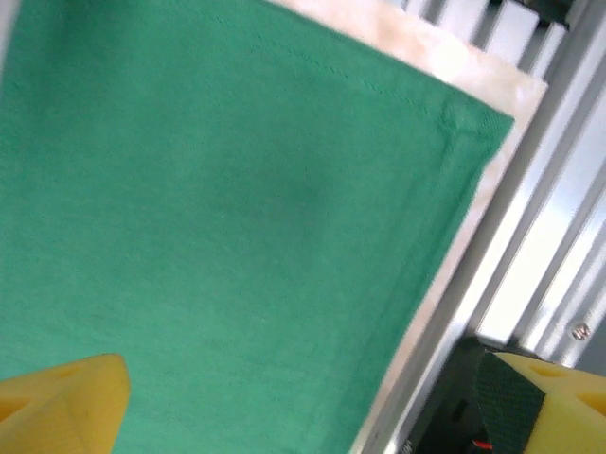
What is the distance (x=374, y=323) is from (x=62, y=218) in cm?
16.7

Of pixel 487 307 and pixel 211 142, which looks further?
pixel 487 307

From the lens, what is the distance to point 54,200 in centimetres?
17.3

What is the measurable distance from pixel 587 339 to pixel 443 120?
6.42 inches

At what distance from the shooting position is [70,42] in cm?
15.7

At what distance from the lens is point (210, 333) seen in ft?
0.650

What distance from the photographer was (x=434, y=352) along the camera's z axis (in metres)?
0.218

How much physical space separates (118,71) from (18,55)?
0.041 meters

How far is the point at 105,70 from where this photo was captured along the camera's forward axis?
16.1cm

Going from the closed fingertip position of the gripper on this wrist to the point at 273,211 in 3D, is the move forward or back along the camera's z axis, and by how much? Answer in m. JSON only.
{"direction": "forward", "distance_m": 0.091}

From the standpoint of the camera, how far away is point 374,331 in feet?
0.681

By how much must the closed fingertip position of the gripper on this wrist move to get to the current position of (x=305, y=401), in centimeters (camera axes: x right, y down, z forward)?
(0.1, 6.4, 12.2)

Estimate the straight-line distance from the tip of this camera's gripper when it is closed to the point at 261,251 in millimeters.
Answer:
102

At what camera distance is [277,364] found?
0.207m

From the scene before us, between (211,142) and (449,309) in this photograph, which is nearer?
(211,142)

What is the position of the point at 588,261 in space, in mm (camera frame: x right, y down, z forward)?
(161, 17, 207)

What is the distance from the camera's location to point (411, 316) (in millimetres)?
207

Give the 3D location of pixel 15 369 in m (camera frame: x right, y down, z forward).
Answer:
(-0.150, 0.072, 0.192)

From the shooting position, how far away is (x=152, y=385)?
0.665 feet

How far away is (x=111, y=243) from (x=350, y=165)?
0.123 m

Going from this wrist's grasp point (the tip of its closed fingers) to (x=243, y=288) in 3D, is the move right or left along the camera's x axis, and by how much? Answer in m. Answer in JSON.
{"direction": "left", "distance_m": 0.031}

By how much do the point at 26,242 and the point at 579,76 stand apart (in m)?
0.280

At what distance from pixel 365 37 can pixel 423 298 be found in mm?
136

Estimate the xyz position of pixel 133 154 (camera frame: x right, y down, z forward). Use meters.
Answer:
(-0.078, -0.035, 0.171)

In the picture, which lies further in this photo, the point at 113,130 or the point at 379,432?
the point at 379,432
